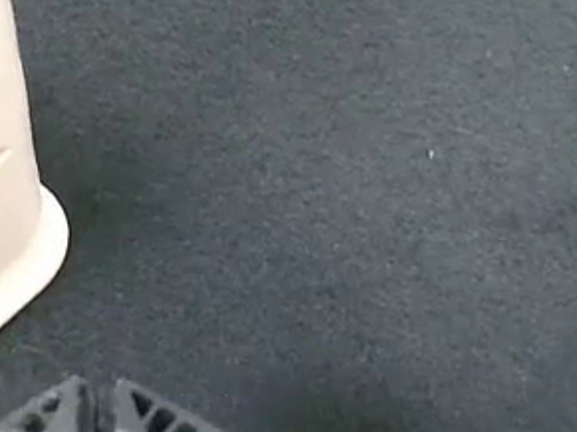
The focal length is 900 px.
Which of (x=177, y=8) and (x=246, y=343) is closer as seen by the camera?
(x=246, y=343)

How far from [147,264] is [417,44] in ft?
0.298

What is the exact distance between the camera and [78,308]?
0.181 m

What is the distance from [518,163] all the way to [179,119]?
7.8 cm

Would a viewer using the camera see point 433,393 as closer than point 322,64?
Yes

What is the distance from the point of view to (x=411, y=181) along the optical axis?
0.209m

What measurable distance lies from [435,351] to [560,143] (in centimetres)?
6.4

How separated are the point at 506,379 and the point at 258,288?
0.052 m

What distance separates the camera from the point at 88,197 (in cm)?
19.6

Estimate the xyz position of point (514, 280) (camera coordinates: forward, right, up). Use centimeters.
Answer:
(19.7, 4.7, -1.4)

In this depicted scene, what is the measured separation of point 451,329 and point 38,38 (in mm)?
120

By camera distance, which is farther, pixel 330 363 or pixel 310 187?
pixel 310 187

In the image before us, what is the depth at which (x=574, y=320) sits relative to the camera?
193 millimetres

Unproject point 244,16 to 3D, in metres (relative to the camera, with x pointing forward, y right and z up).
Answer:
(0.231, -0.011, 0.050)

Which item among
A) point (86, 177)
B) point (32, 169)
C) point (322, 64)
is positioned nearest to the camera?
point (32, 169)

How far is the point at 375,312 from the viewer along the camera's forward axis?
0.189 meters

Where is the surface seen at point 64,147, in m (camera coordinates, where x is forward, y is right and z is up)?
(0.203, -0.051, 0.016)

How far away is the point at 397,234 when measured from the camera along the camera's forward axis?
200 mm

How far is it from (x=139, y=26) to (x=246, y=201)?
0.189ft

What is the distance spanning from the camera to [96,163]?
0.661 feet

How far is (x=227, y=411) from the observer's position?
17.3cm

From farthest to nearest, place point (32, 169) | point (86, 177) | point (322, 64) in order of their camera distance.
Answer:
point (322, 64) > point (86, 177) > point (32, 169)

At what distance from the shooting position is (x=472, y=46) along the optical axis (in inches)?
9.19
